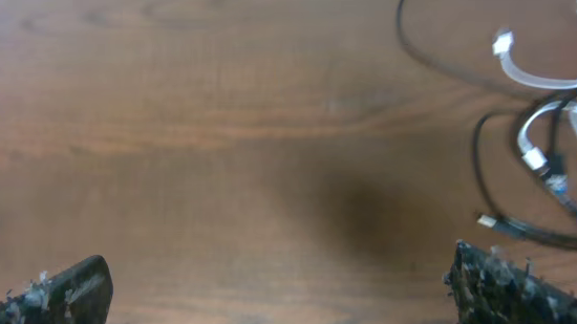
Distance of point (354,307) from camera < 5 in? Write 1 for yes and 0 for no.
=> 0
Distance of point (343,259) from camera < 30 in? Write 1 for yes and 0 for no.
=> 1
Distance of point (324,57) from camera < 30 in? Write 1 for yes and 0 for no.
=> 1
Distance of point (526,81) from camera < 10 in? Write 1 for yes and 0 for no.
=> 0
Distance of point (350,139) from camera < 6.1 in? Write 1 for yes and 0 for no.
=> 0
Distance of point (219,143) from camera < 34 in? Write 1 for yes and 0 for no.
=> 1
